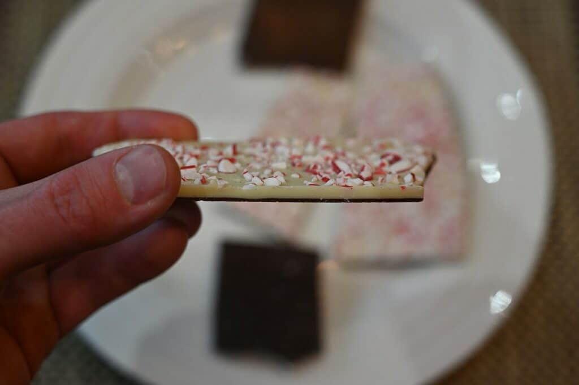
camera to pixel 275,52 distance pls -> 36.4 cm from the camera.
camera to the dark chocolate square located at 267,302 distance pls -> 30.5 cm from the camera.
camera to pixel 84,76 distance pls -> 34.1 cm from the camera.
